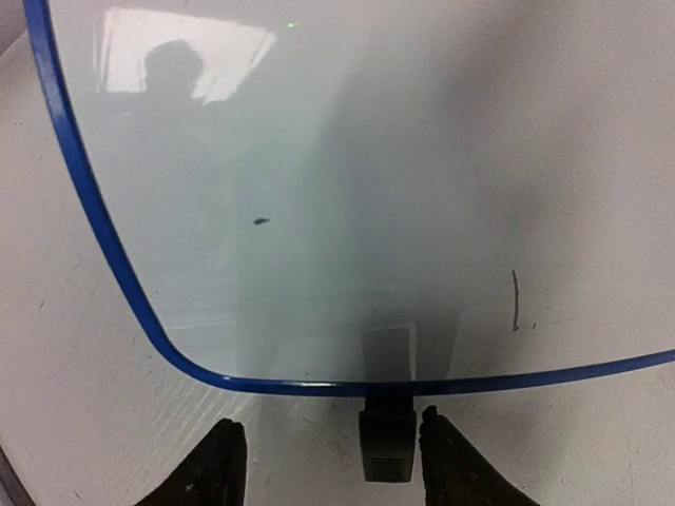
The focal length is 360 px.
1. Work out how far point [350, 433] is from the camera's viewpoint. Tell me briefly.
From where the picture was taken, point [350, 433] is about 0.108 m away.
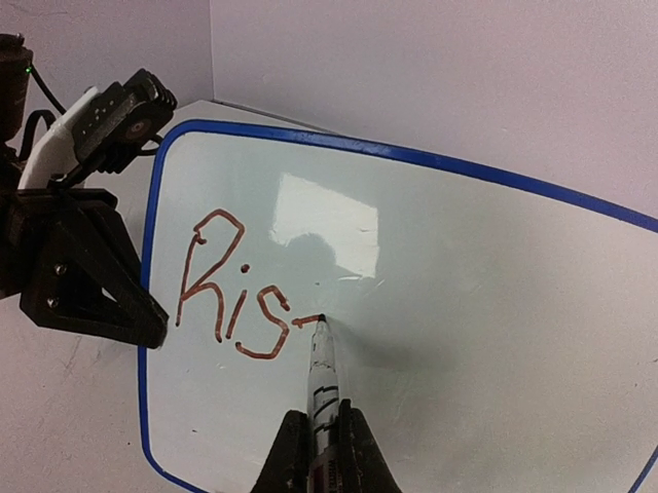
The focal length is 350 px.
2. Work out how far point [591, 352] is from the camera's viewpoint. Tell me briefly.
From where the picture was taken, point [591, 352] is about 0.121 m away.
